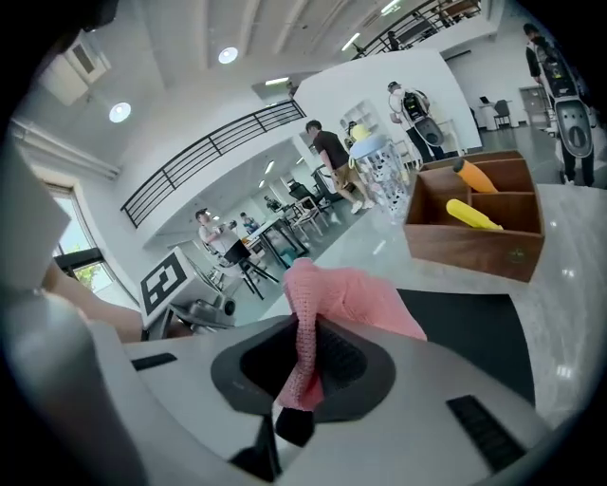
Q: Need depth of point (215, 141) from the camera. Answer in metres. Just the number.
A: 2.98
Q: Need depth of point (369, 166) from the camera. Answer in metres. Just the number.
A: 0.26
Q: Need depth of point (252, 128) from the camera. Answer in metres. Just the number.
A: 3.28
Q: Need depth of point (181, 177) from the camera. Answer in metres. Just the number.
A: 2.80
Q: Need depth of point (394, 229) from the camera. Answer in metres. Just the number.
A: 0.31
